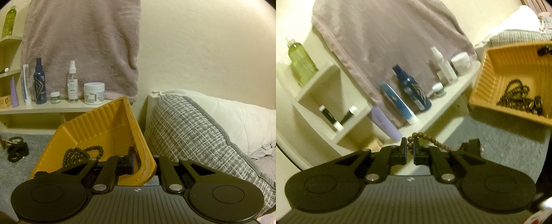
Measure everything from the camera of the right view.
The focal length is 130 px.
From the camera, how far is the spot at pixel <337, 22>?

24.9 cm

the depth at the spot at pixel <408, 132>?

33.1 cm

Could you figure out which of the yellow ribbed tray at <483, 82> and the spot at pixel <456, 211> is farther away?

the yellow ribbed tray at <483, 82>

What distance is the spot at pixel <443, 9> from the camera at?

34.9 cm

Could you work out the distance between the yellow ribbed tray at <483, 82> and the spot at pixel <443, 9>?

29.4 cm

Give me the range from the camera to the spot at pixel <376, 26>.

29.4 cm

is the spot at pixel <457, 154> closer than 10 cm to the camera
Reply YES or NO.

YES

